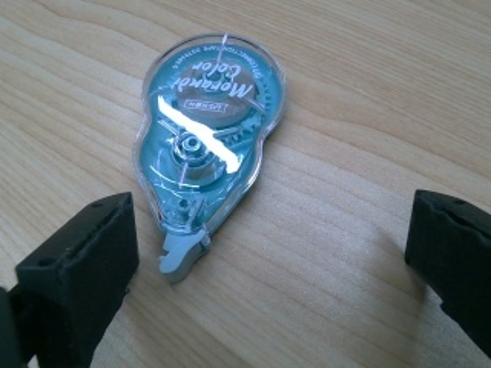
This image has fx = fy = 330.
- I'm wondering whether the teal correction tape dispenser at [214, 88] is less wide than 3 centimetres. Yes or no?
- No.
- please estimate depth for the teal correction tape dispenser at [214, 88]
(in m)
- 0.11 metres.
